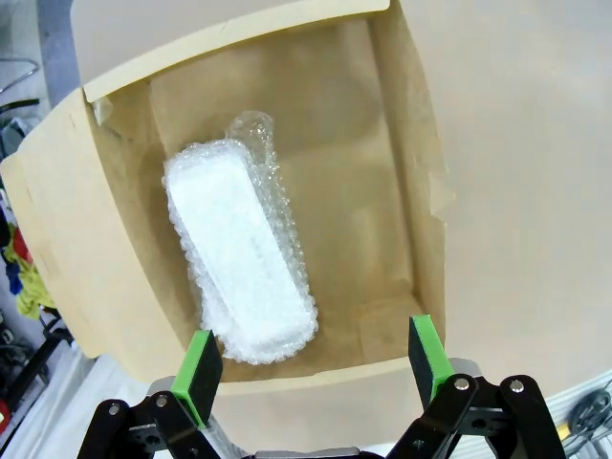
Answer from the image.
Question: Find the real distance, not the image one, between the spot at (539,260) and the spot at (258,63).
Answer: 31.3 centimeters

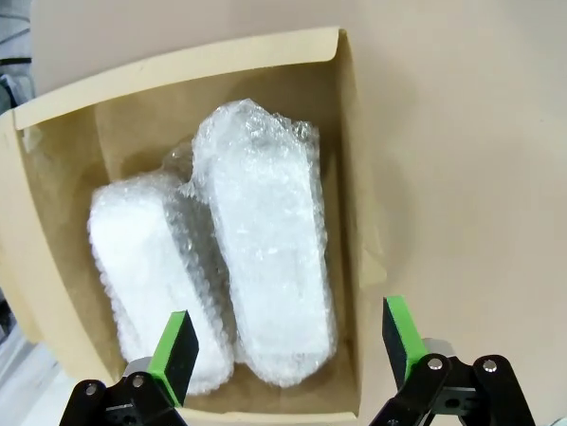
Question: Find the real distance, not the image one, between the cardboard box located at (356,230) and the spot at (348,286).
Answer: 8.6 centimeters

